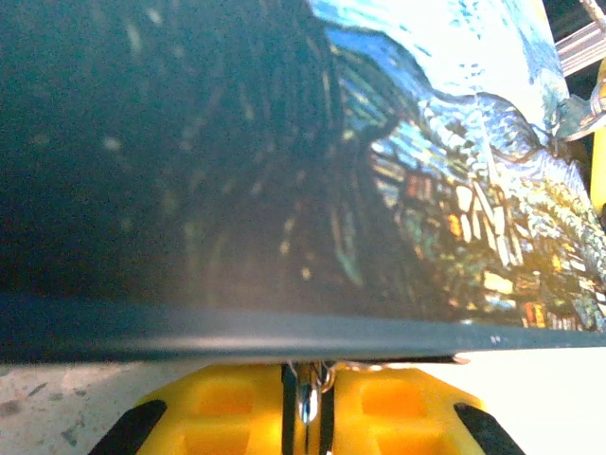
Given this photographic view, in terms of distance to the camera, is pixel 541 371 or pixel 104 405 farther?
pixel 541 371

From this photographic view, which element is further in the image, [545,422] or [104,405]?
[545,422]

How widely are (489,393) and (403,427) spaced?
152mm

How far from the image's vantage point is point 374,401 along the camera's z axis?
0.07 m

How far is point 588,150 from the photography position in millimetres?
91

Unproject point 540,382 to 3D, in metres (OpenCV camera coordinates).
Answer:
(0.142, 0.093, 0.218)

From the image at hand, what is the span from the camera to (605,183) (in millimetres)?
92

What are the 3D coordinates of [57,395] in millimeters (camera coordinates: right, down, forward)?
(-51, 35, 75)

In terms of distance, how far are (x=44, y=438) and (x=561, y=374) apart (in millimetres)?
286

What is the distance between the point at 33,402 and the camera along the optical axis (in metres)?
0.07

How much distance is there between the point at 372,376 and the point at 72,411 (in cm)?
6.2

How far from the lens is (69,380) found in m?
0.08

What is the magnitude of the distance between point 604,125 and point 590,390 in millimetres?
268

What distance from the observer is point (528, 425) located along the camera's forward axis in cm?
19.6

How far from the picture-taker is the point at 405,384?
2.74 inches

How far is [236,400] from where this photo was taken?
0.228 ft

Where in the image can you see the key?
[306,387]

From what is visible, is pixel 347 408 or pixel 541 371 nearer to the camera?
pixel 347 408
